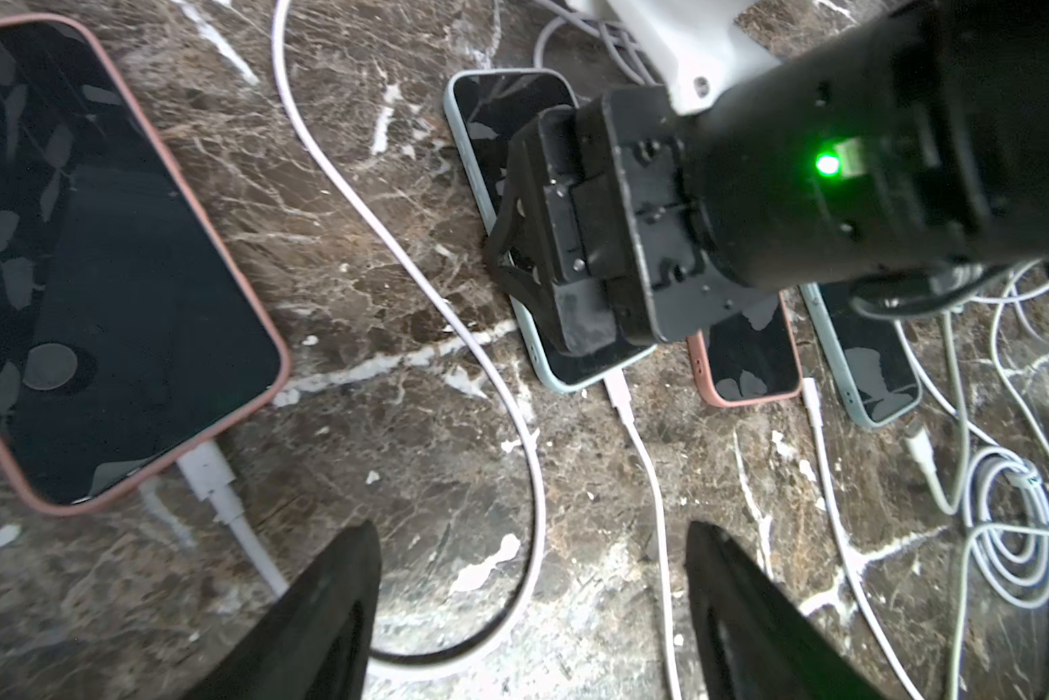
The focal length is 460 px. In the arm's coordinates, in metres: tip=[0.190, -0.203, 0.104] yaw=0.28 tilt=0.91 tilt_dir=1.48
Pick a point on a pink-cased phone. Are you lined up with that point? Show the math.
Pink-cased phone: at (66, 257)
Where the gripper would land if lowered vertically: (426, 510)
Error right in the picture ≈ -0.123 m
Error up in the picture ≈ 0.073 m
Picture right, in the arm's axes = (cos(yaw), sin(yaw)) = (cos(0.28), sin(0.28)) = (0.961, 0.276)
Picture up, in the arm's axes = (-sin(yaw), cos(yaw)) = (-0.276, 0.961)
Move = error right × picture right + error up × picture up = -0.123 × (0.961, 0.276) + 0.073 × (-0.276, 0.961) = (-0.138, 0.036) m
New position = tip + move = (0.190, -0.203) + (-0.138, 0.036) = (0.052, -0.167) m
Distance to move = √((-0.138)² + 0.036²) = 0.143 m
Lined up (within 0.02 m)? 0.143 ≥ 0.02, so no
